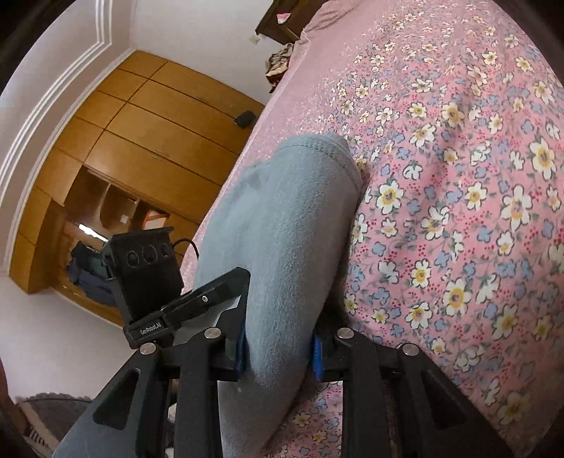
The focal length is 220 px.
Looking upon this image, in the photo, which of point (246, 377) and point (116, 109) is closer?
point (246, 377)

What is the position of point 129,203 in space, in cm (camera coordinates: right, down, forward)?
(-173.6, -38.3, 201.1)

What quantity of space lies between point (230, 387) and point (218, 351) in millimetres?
21

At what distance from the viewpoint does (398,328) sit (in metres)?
0.08

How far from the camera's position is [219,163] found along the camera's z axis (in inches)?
84.21

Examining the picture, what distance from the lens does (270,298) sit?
0.270ft

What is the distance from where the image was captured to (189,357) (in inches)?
2.51

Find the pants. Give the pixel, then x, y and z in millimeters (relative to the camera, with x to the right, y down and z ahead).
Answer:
[282,229], at (0, -3, 89)

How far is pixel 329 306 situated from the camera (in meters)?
0.11

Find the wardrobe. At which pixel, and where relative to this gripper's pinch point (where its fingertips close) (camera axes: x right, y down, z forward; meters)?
(140,140), offset (-1.449, -1.024, 1.598)

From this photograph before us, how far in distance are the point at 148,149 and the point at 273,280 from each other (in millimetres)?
2350

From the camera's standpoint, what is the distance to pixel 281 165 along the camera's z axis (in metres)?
0.10

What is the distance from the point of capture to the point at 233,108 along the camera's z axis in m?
2.21

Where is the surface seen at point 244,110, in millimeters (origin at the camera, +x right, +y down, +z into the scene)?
(-456, -1524, 2282)

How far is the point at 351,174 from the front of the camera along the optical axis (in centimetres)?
9.8

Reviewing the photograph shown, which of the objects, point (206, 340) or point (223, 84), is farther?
point (223, 84)

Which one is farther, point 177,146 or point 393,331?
point 177,146

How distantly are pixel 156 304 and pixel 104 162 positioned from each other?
7.616 feet

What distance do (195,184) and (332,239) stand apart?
2.20m
